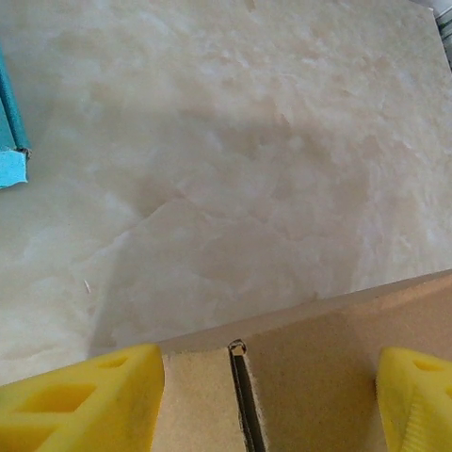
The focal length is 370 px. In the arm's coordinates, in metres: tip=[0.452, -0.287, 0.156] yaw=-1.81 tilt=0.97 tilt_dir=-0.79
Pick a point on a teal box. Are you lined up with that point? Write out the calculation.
Teal box: at (0, 141)
Going straight down, the gripper lands at: (270, 364)
Gap right in the picture ≈ -0.070 m
Gap up in the picture ≈ 0.090 m
Picture right, in the arm's axes = (cos(yaw), sin(yaw)) = (cos(-1.81), sin(-1.81)) = (-0.237, -0.972)
Picture up, in the arm's axes = (-sin(yaw), cos(yaw)) = (0.972, -0.237)
Move = gap right · picture right + gap up · picture up = -0.070 · (-0.237, -0.972) + 0.090 · (0.972, -0.237) = (0.104, 0.047) m
New position = tip + move = (0.452, -0.287) + (0.104, 0.047) = (0.556, -0.240) m
Distance to move = √(0.104² + 0.047²) = 0.114 m
Lined up (within 0.02 m)? 0.114 ≥ 0.02, so no
